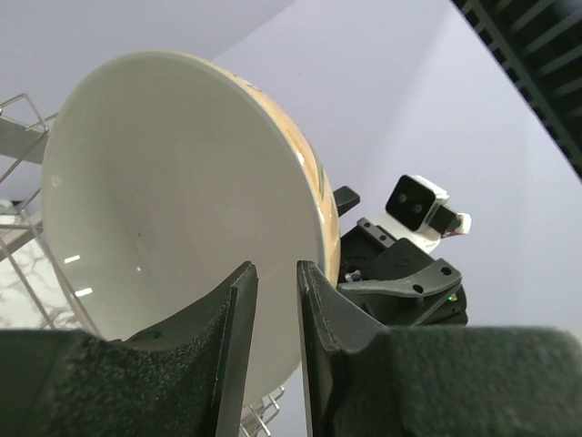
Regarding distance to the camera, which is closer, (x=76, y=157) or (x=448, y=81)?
(x=76, y=157)

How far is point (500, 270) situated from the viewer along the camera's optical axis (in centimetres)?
68.9

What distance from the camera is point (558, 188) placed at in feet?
2.202

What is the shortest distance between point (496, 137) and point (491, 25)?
6.595 ft

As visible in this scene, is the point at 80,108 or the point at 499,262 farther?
the point at 499,262

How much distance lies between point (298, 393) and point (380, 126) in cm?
55.3

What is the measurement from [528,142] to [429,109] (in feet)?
0.647

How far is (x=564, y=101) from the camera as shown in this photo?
2.158 meters

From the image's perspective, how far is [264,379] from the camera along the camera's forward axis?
0.181m

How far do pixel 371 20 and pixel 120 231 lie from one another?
25.67 inches

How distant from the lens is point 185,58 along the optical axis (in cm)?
15.4

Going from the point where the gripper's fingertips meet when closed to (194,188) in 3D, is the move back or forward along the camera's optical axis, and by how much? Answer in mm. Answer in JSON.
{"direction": "forward", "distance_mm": 62}

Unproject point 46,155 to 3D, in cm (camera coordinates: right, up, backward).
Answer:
(-13.9, 3.8, -19.9)

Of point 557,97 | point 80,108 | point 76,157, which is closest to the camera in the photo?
point 80,108

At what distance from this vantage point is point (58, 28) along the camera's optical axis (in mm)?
449

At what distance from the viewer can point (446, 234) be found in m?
0.323

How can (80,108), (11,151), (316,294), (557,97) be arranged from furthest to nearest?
(557,97), (11,151), (80,108), (316,294)

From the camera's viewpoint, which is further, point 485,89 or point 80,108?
point 485,89

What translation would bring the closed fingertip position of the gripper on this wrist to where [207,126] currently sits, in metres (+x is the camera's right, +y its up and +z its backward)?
(-0.037, 0.068, -0.033)

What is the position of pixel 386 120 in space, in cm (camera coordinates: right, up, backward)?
(17.8, 19.8, -68.5)

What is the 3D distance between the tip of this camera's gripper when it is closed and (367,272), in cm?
15.3

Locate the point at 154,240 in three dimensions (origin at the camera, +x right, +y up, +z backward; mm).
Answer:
(-91, -11, -230)

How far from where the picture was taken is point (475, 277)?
0.693 meters

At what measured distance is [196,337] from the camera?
0.072 metres

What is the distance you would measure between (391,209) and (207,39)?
0.535 m

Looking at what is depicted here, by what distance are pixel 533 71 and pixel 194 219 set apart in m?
2.666

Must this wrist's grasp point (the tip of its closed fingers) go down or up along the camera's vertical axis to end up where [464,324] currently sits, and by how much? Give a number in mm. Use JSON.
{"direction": "down", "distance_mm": 84}
